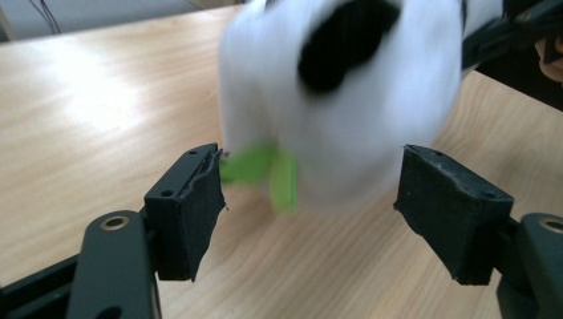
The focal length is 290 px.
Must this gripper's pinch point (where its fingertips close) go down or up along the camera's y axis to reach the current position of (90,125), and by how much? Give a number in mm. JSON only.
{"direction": "up", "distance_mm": 32}

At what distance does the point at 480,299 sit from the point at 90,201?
279 millimetres

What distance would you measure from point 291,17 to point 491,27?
147 millimetres

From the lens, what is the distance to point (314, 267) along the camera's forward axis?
19.4 centimetres

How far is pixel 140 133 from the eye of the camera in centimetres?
25.1

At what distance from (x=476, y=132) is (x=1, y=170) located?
0.46 metres

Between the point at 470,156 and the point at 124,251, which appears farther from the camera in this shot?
the point at 470,156

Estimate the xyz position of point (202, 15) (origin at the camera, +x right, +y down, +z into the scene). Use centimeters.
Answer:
(-12.2, -22.2, 44.2)

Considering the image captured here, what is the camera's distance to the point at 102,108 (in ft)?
0.87

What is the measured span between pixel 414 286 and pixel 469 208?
154mm

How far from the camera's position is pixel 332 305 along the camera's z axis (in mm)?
180

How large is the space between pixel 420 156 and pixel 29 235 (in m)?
0.22

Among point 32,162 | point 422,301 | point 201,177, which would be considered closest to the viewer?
point 201,177

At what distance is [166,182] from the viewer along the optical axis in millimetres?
79

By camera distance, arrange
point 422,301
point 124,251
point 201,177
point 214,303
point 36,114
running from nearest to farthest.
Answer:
point 124,251 → point 201,177 → point 214,303 → point 422,301 → point 36,114

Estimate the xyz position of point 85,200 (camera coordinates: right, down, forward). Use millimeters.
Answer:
(-137, 28, 200)

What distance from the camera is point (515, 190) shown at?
0.933ft

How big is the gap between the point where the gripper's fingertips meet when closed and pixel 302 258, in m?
0.11

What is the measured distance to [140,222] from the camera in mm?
71

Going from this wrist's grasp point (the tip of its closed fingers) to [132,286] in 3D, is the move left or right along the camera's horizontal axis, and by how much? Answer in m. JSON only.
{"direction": "left", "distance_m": 0.037}

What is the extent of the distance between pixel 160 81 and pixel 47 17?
1444 mm

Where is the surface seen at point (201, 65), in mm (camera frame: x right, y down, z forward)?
(-96, -112, 344)

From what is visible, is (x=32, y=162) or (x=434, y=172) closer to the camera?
(x=434, y=172)

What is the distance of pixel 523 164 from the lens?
1.039ft

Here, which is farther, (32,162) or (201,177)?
(32,162)

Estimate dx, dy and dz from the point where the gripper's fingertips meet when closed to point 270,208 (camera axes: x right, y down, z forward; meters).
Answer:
(-0.019, 0.035, 0.110)

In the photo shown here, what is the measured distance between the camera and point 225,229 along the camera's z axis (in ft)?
0.67
